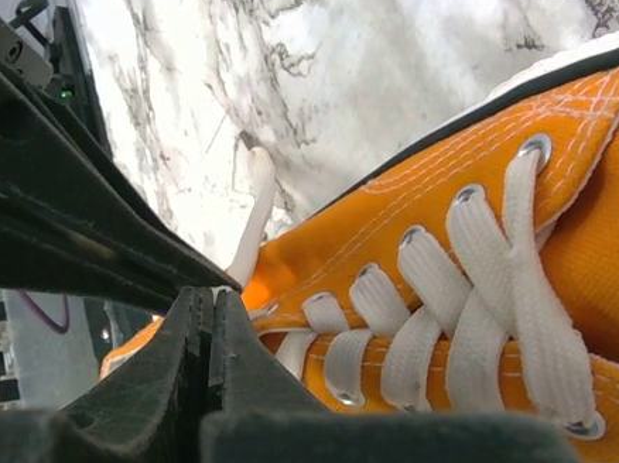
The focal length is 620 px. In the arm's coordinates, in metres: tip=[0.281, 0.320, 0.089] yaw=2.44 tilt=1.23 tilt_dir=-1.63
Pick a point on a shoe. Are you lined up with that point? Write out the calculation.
Shoe: at (570, 268)
Going straight down, the gripper lands at: (304, 292)
Offset right in the picture ≈ 0.070 m
Offset up in the picture ≈ 0.010 m
Picture right, in the arm's axes = (cos(yaw), sin(yaw)) = (cos(2.44), sin(2.44)) = (-0.764, 0.645)
Picture up, in the arm's axes = (-sin(yaw), cos(yaw)) = (-0.645, -0.764)
Move = offset right * picture right + offset up * picture up = 0.070 * (-0.764, 0.645) + 0.010 * (-0.645, -0.764) = (-0.060, 0.038) m
Target = tip + move = (0.281, 0.320) + (-0.060, 0.038) = (0.221, 0.358) m
Distance to move = sqrt((-0.060)^2 + 0.038^2) = 0.071 m
Lined up (within 0.02 m)? 0.071 >= 0.02, so no
